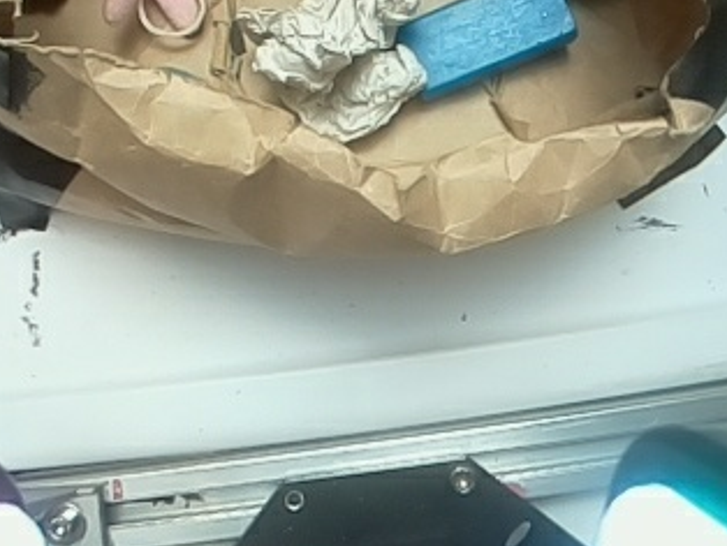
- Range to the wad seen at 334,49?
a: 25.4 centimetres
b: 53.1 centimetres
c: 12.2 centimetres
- a: 25.4 centimetres
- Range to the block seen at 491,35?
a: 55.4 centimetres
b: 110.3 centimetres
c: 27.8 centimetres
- c: 27.8 centimetres
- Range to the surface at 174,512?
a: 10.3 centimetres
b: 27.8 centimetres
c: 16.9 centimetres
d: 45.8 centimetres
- b: 27.8 centimetres
